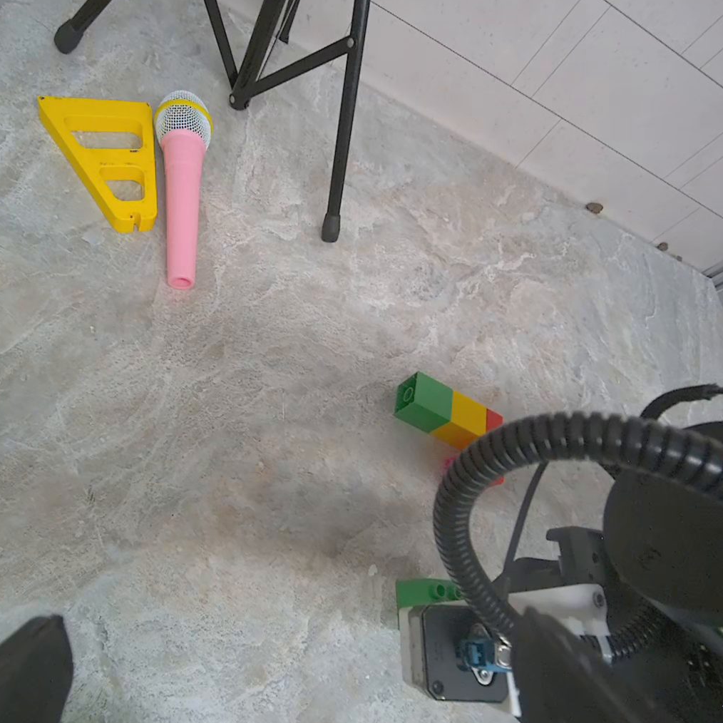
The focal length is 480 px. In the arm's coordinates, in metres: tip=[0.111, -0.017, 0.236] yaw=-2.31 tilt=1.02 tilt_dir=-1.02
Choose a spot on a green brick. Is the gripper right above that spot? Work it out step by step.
Green brick: at (423, 398)
Where the gripper would land: (133, 637)
Error right in the image ≈ 0.209 m
Error up in the image ≈ 0.166 m
Image right, in the arm's axes = (cos(yaw), sin(yaw)) = (cos(-2.31), sin(-2.31)) = (-0.674, -0.739)
Image up, in the arm's axes = (-sin(yaw), cos(yaw)) = (0.739, -0.674)
Move = error right × image right + error up × image up = 0.209 × (-0.674, -0.739) + 0.166 × (0.739, -0.674) = (-0.018, -0.266) m
Target = tip + move = (0.111, -0.017) + (-0.018, -0.266) = (0.093, -0.283) m
Length of the move = √((-0.018)² + (-0.266)²) = 0.267 m
Lined up (within 0.02 m)? 0.267 ≥ 0.02, so no
